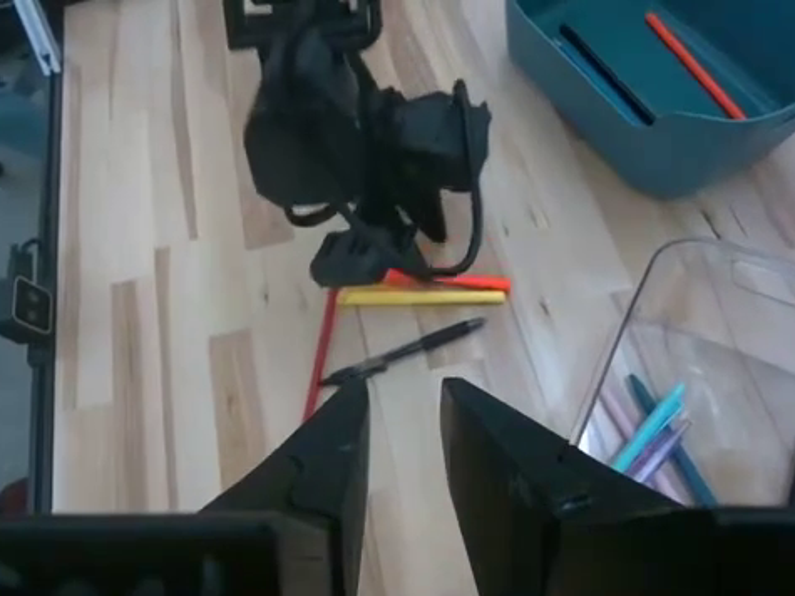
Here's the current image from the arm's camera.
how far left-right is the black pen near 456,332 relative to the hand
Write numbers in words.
Right seventy-two millimetres
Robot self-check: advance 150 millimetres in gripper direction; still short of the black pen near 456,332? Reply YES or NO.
YES
